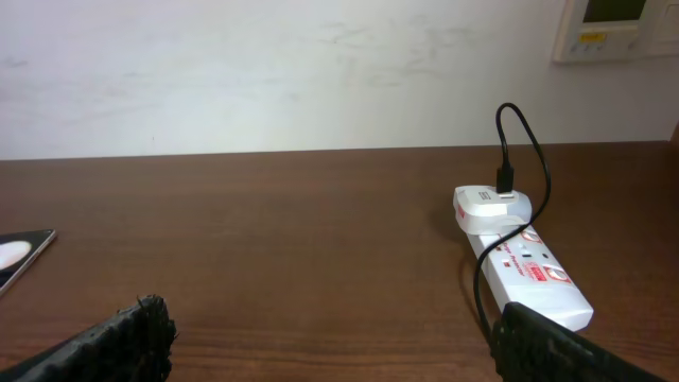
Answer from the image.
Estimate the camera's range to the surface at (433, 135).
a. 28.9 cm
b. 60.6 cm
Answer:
b
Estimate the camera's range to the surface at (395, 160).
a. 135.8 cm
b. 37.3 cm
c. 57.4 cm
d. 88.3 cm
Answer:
c
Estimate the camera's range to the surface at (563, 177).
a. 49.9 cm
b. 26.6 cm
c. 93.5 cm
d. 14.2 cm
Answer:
a
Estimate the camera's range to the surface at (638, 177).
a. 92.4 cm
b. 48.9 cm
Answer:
b
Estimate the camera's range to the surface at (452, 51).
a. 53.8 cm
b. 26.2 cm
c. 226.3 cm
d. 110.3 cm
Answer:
a
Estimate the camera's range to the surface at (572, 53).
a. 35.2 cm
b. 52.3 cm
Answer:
b
